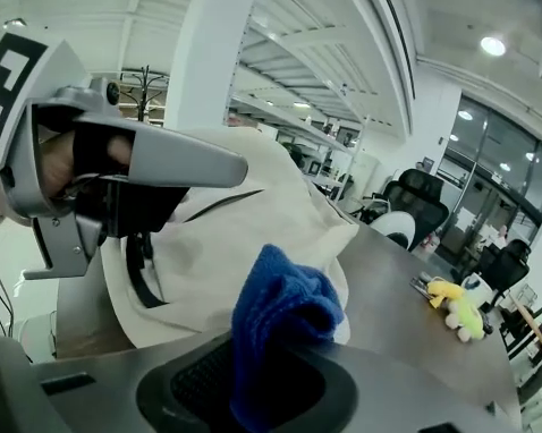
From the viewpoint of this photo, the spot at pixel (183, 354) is 5.2 centimetres away.
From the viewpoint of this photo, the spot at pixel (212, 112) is 70.1 centimetres away.
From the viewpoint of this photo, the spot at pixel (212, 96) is 66.4 centimetres away.
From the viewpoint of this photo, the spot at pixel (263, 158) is 28.0 centimetres away.
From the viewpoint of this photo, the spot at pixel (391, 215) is 79.2 centimetres away.
